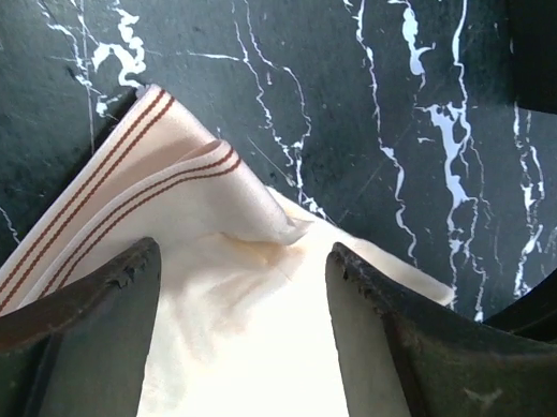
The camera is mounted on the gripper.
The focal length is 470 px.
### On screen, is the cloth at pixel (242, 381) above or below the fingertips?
below

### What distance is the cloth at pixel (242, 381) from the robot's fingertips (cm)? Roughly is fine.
7 centimetres

